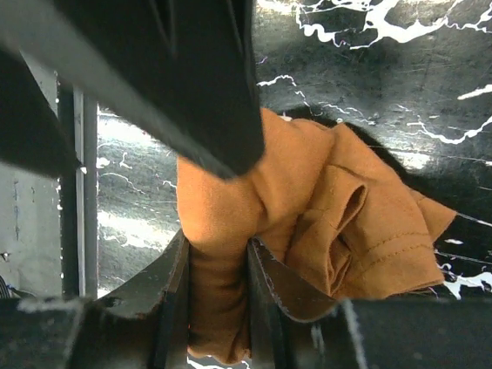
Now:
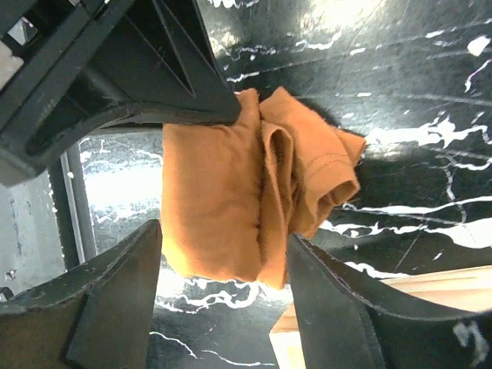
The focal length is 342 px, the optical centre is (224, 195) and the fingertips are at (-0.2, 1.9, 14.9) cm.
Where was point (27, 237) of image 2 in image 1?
[26, 224]
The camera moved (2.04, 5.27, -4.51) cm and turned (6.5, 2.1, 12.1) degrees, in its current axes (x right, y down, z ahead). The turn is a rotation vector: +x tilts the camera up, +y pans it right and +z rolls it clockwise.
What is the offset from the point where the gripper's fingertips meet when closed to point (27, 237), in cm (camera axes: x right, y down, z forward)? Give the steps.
In image 1: (26, 224)
Lens distortion: small
Corrected for the turn = (26, 224) rotated by (-6.5, -2.1, -12.1) degrees = (19, 309)
Shift in y = 309 − 237 = 72 px
Pixels from centre = 309 − 195 = 114 px
Depth = (focal length × move down − pixels from centre × move ahead) / shift = (342 × 5.27 − 114 × (-4.51)) / 72 = (1802.34 − (-514.14)) / 72 = 2316.48 / 72 = 32.2 cm
Right of the camera ≈ -18.8 cm
Down from the camera ≈ 4.0 cm
Offset = (right, down, depth) − fingertips = (-18.8, 4.0, 32.2) − (-0.2, 1.9, 14.9) = (-18.6, 2.1, 17.3) cm
Between the fingers? no
